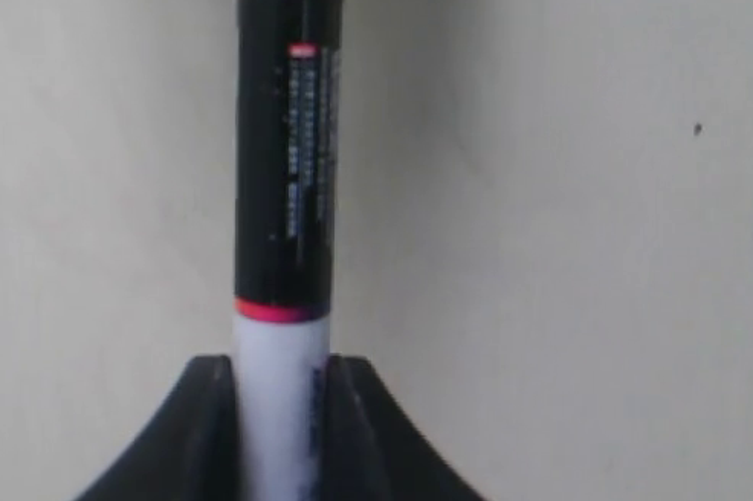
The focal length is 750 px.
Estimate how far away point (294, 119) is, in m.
0.09
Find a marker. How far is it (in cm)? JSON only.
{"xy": [289, 110], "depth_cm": 9.4}
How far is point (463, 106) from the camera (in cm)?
13.9
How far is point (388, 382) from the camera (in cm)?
15.8
